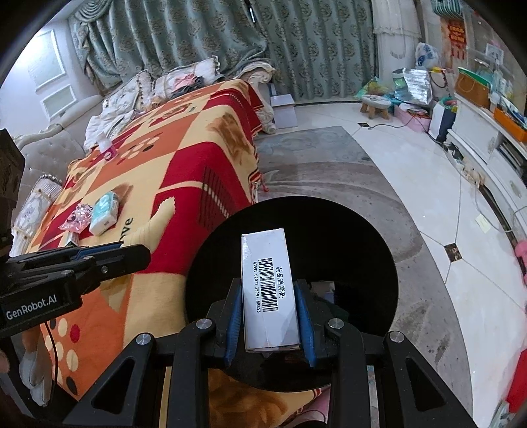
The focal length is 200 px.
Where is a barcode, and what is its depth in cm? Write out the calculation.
Location: (268, 289)
Endpoints: (264, 258), (270, 311)
Apparent size = √((270 - 264)² + (311 - 258)²) = 53 px
Real size ≈ 2.9 cm
Distance from the camera = focal length × real size / apparent size = 200 × 2.9 / 53 = 10.9 cm
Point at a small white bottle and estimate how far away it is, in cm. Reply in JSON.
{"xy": [107, 146], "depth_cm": 45.7}
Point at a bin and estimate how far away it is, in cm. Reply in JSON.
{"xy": [346, 237], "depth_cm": 22.0}
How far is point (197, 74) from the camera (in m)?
1.14
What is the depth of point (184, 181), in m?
0.28
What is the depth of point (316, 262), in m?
0.29
